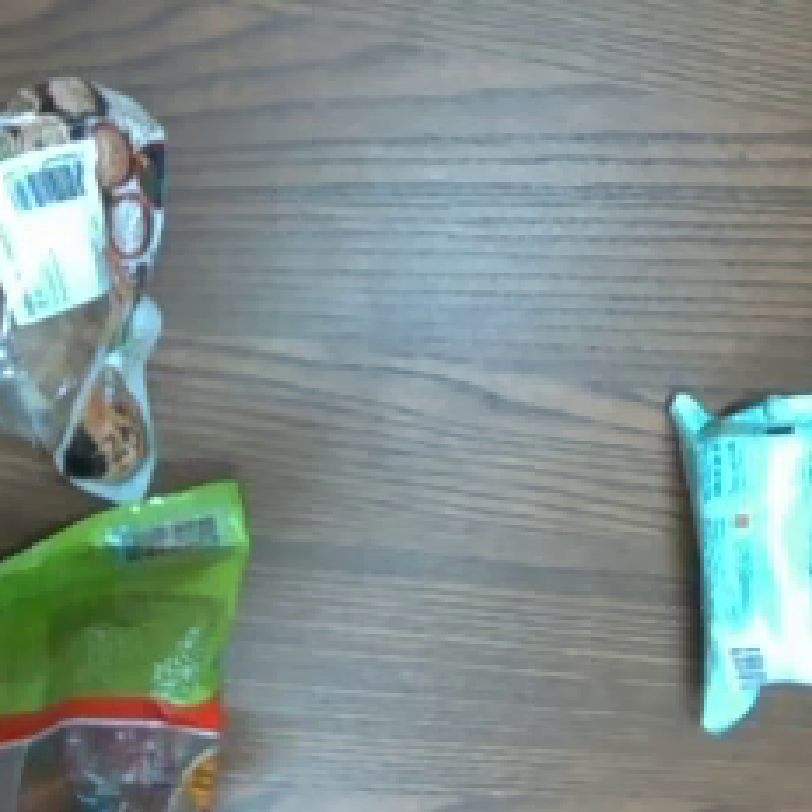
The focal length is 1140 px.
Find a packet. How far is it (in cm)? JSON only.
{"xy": [771, 449], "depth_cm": 45.1}
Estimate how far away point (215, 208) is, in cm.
41.7
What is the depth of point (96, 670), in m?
0.37
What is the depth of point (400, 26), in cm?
43.6
